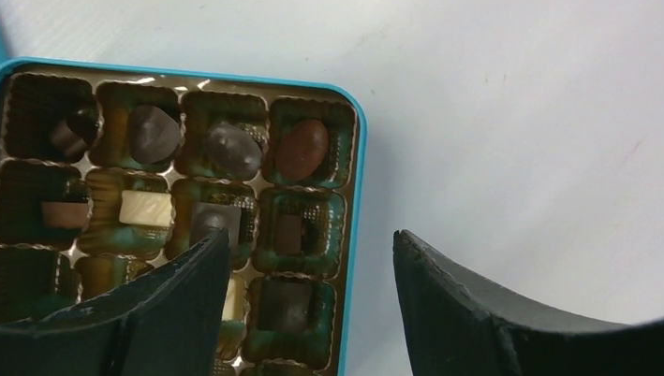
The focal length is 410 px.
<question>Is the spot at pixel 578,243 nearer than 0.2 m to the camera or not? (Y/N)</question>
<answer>N</answer>
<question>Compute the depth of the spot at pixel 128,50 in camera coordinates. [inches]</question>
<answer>Around 9.6 in.</answer>
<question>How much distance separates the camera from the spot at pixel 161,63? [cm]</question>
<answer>About 24.5 cm from the camera.</answer>
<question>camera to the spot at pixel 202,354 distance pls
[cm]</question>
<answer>11.0 cm.</answer>
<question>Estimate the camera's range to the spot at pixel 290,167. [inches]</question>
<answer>It's roughly 8.6 in from the lens.</answer>
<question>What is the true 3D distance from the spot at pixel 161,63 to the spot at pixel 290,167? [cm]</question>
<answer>I get 10.9 cm.</answer>
